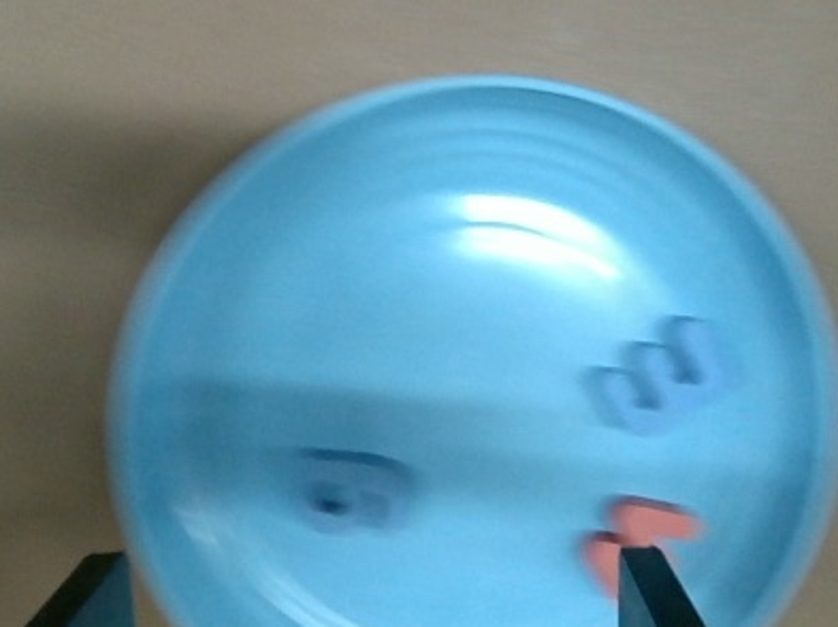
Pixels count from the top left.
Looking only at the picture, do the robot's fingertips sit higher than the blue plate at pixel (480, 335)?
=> No.
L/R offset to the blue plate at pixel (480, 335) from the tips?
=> 26 mm to the right, more or less.
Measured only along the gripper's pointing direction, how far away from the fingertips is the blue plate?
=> Something like 80 mm.
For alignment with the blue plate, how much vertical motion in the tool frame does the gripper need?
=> Target offset 28 mm up.
